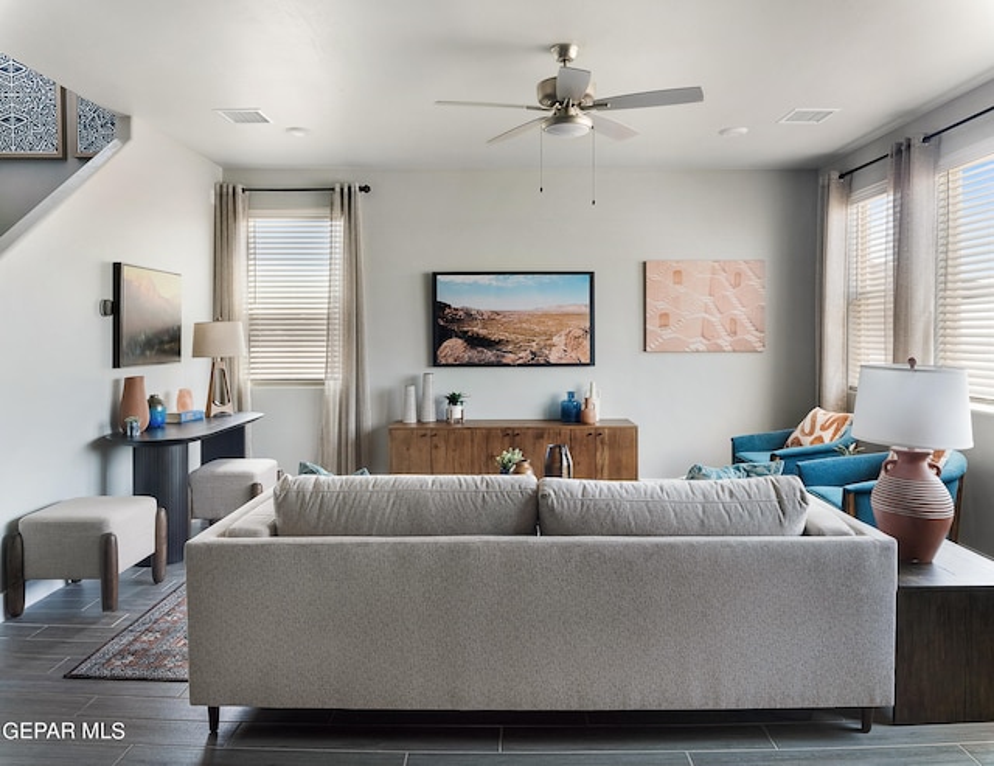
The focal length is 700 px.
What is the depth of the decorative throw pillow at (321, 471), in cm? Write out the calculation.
Edge pixels: (298, 468), (368, 470)
True size ≈ 28.4 cm
Size in the image = √((368 - 298)² + (470 - 468)²) = 70 px
Distance from the camera = focal length · true size / size in the image = 700 · 28.4 / 70 = 284.0 cm
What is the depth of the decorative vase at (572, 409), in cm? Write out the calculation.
Edge pixels: (571, 390), (571, 423)
True size ≈ 27.4 cm
Size in the image = 423 - 390 = 33 px
Distance from the camera = focal length · true size / size in the image = 700 · 27.4 / 33 = 581.2 cm
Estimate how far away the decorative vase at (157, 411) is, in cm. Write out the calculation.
Edge pixels: (157, 394), (157, 429)
True size ≈ 21.6 cm
Size in the image = 429 - 394 = 35 px
Distance from the camera = focal length · true size / size in the image = 700 · 21.6 / 35 = 432.0 cm
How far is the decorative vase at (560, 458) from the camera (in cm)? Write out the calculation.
Edge pixels: (558, 443), (558, 478)
True size ≈ 18.6 cm
Size in the image = 478 - 443 = 35 px
Distance from the camera = focal length · true size / size in the image = 700 · 18.6 / 35 = 372.0 cm
